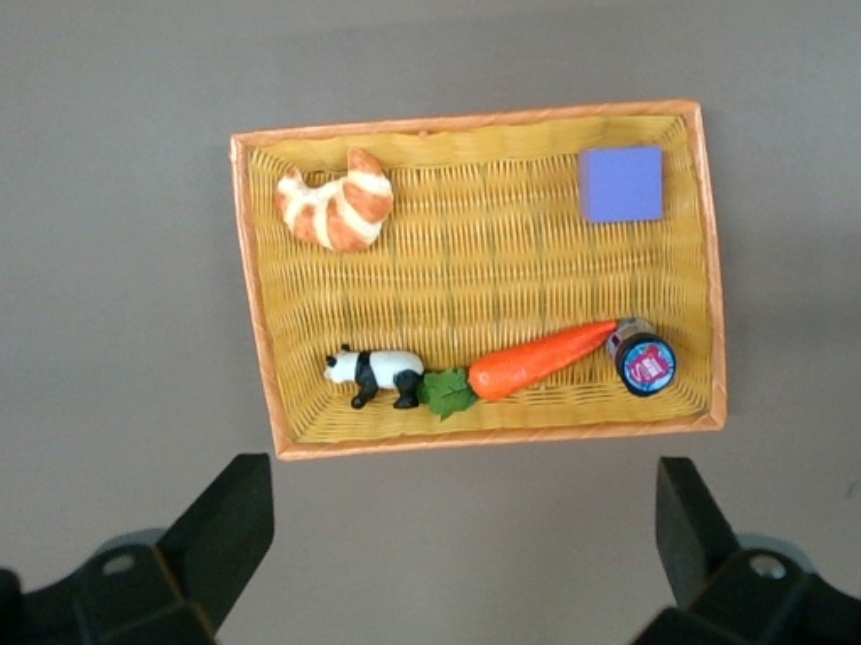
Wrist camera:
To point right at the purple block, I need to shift one hundred six millimetres to the right and seventy-seven millimetres up.
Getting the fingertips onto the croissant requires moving one hundred thirty-two millimetres to the left, fifty-six millimetres up and four hundred two millimetres forward.
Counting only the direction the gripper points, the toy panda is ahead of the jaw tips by four hundred twenty-three millimetres.
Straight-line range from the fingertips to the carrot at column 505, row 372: four hundred twenty-eight millimetres.
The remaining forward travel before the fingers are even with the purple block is three hundred eighty-seven millimetres.
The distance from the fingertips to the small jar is three hundred ninety-one millimetres.
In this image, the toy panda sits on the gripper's left.
